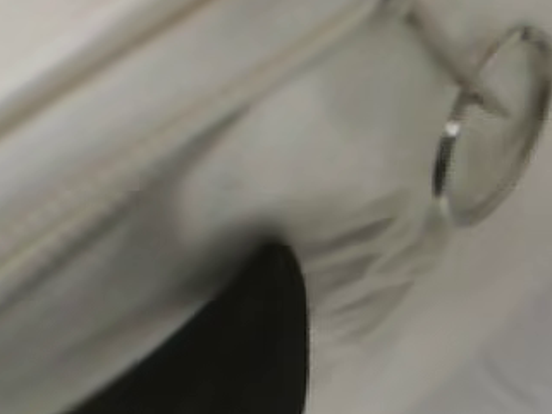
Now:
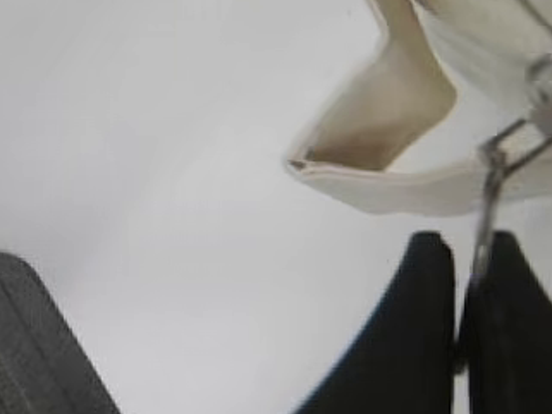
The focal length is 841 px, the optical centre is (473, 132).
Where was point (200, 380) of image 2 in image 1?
out of view
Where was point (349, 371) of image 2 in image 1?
on the gripper
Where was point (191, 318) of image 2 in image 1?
out of view
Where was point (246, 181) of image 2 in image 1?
out of view
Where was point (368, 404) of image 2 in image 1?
on the gripper
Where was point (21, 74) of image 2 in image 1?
out of view
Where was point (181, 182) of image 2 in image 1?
out of view
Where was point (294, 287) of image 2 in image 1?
out of view
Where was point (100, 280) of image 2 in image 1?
out of view
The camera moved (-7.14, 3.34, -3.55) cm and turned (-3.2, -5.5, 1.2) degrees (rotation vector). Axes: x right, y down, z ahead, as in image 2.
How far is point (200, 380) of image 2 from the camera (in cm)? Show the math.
Same point in image 1: out of view, so can't triangulate
Depth by eye ≈ 25.2 cm
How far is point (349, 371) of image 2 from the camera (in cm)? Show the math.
Same point in image 1: it moves with the camera, so can't triangulate
Depth by eye ≈ 8.4 cm
